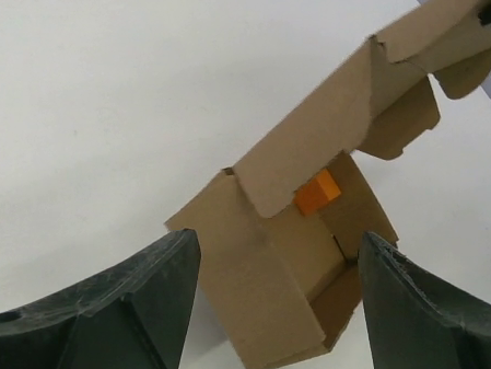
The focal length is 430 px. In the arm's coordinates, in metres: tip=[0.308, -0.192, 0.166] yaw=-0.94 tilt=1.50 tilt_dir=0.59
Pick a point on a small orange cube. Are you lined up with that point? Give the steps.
Small orange cube: pixel (320, 191)
Where the gripper would land, going straight down: (150, 333)
Gap right in the picture ~ 0.103 m
Gap up in the picture ~ 0.118 m
Picture right, in the arm's axes = (cos(yaw), sin(yaw)) = (cos(-0.94), sin(-0.94)) = (0.590, -0.808)
Picture up, in the arm's axes = (-sin(yaw), cos(yaw)) = (0.808, 0.590)
Move = gap right * picture right + gap up * picture up = 0.103 * (0.590, -0.808) + 0.118 * (0.808, 0.590) = (0.156, -0.014) m
New position = tip + move = (0.308, -0.192) + (0.156, -0.014) = (0.464, -0.206) m
Length of the move = sqrt(0.156**2 + (-0.014)**2) = 0.157 m
Lined up (within 0.02 m)? 0.157 >= 0.02, so no
